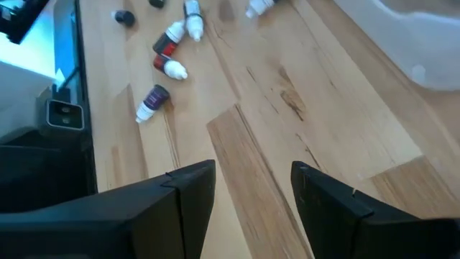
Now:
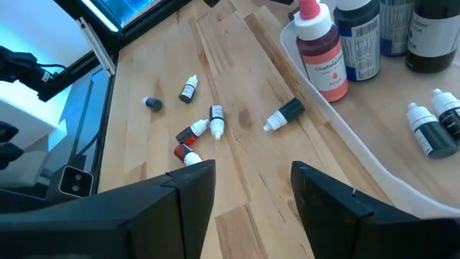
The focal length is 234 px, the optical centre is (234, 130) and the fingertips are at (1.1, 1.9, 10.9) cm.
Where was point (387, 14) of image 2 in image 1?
out of view
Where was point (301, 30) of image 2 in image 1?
out of view
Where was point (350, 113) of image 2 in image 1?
out of view
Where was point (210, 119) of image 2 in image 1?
[185, 18]
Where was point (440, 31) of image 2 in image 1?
out of view
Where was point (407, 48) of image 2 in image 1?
out of view
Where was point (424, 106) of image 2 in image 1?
out of view
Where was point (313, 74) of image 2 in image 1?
out of view
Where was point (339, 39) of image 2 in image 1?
out of view
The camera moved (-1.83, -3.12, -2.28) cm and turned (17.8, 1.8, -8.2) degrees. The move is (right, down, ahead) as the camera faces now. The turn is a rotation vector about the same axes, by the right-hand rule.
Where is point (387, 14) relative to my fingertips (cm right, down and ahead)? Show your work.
Match in image 1: out of view, so can't triangulate
Depth ~ 20.6 cm
Right of the camera ~ 13.6 cm
Down from the camera ~ -10.3 cm
From the fingertips = (right, down, depth) - fingertips = (13.6, -10.3, 20.6) - (1.1, 1.9, 10.9) = (12.5, -12.2, 9.7) cm
Between the fingers? no
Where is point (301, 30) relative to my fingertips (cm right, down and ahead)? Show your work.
Match in image 1: out of view, so can't triangulate
Depth ~ 18.7 cm
Right of the camera = (x - centre x) * depth / focal length = (301 - 234) * 18.7 / 234 = 5.4 cm
Down from the camera = (y - centre y) * depth / focal length = (30 - 130) * 18.7 / 234 = -8.0 cm
From the fingertips = (right, down, depth) - fingertips = (5.4, -8.0, 18.7) - (1.1, 1.9, 10.9) = (4.3, -9.9, 7.8) cm
Between the fingers? no
